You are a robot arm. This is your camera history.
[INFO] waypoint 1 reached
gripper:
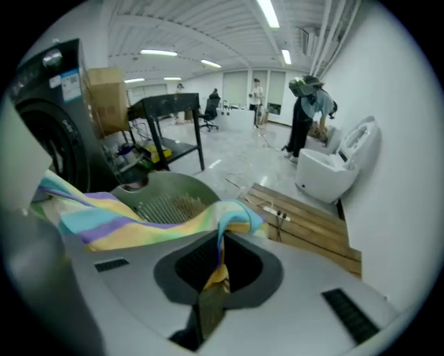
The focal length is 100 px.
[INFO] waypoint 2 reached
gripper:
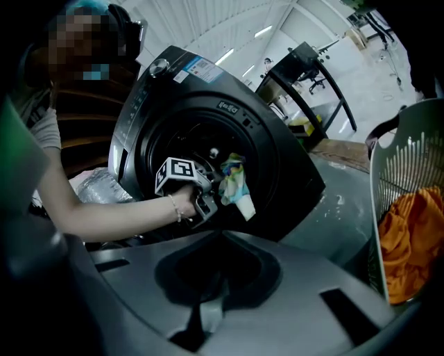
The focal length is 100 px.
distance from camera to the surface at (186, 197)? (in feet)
0.8

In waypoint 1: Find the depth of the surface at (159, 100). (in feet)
1.8

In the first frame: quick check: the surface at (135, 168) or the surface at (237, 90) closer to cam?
surface at (135, 168)

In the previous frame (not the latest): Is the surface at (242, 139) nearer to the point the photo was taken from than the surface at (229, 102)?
yes

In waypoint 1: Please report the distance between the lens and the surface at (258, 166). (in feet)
4.7

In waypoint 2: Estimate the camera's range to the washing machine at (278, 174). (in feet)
1.0

